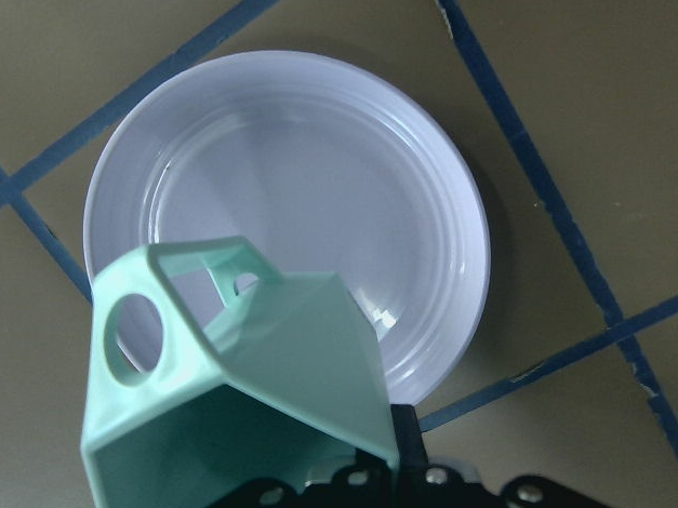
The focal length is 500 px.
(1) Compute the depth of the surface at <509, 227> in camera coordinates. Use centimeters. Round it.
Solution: Its depth is about 26 cm.
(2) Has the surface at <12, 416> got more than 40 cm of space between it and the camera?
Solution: no
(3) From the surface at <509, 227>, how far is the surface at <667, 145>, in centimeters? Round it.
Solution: Roughly 8 cm.
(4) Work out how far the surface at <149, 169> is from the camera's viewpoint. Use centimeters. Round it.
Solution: 25 cm or so.
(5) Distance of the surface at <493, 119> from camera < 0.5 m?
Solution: yes
